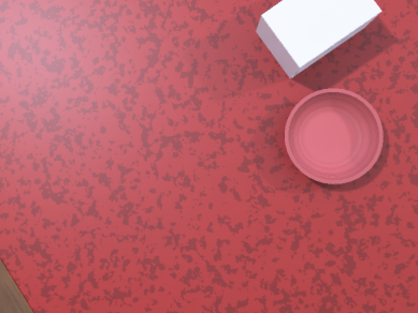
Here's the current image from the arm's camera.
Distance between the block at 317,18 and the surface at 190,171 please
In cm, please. 15.8 centimeters.
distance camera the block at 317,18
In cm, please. 37.9 centimeters.
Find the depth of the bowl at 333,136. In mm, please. 415 millimeters.
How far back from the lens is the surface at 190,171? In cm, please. 41.8 centimeters.
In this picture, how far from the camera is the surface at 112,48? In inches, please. 16.6 inches.
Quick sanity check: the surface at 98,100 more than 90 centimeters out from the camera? No.
